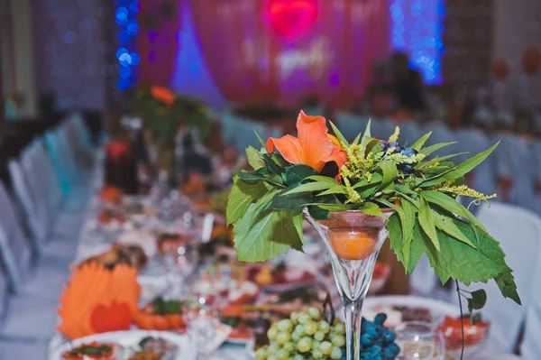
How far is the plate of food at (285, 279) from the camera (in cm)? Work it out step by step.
Edges: (246, 278), (316, 276)
Real size ~ 19.4 cm
Size in pixels = sqrt((316 - 246)**2 + (278 - 276)**2) = 70 px
Focal length ~ 700 px
Depth = focal length * real size / size in pixels = 700 * 19.4 / 70 = 194.0 cm
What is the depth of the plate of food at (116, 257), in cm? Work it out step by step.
Edges: (80, 261), (145, 265)
Real size ~ 19.6 cm
Size in pixels = sqrt((145 - 80)**2 + (265 - 261)**2) = 65 px
Depth = focal length * real size / size in pixels = 700 * 19.6 / 65 = 211.1 cm
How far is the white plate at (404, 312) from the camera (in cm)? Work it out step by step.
Edges: (362, 310), (458, 310)
Real size ~ 23.1 cm
Size in pixels = 458 - 362 = 96 px
Depth = focal length * real size / size in pixels = 700 * 23.1 / 96 = 168.4 cm
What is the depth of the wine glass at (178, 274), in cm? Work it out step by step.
Edges: (180, 245), (180, 299)
Real size ~ 14.1 cm
Size in pixels = 299 - 245 = 54 px
Depth = focal length * real size / size in pixels = 700 * 14.1 / 54 = 182.8 cm
